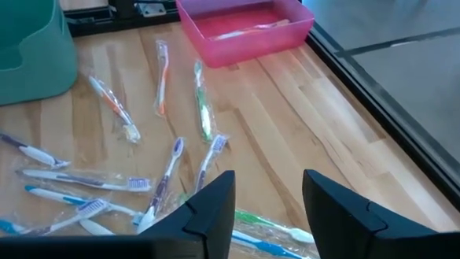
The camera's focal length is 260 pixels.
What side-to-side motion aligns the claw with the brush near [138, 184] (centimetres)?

Left 16.1 centimetres

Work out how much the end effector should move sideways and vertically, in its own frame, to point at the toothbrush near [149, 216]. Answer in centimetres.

Left 13.3 centimetres / down 14.2 centimetres

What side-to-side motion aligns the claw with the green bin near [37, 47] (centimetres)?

Left 30.9 centimetres

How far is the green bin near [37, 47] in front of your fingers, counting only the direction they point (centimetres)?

Approx. 28.0 centimetres

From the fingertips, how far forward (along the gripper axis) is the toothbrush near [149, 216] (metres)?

Approx. 0.162 metres

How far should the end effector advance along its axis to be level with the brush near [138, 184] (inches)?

Approx. 8.1 inches

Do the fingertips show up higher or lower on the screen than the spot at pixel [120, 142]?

Lower

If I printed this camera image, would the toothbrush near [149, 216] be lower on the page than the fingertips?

Yes

